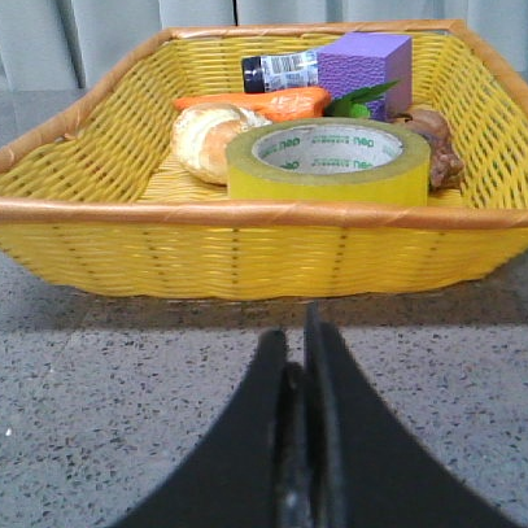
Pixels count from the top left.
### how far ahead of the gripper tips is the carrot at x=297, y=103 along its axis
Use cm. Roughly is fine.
Around 39 centimetres.

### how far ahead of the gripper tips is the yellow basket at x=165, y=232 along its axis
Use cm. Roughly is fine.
Around 16 centimetres.

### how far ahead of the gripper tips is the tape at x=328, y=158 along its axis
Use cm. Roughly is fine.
Around 28 centimetres.

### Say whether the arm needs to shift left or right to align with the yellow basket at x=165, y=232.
Left.

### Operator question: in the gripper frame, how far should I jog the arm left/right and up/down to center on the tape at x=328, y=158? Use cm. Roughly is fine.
2 centimetres to the right and 4 centimetres down.

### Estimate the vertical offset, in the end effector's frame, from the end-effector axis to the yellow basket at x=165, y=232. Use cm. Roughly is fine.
4 centimetres down.

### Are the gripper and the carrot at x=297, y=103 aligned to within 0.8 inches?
No.

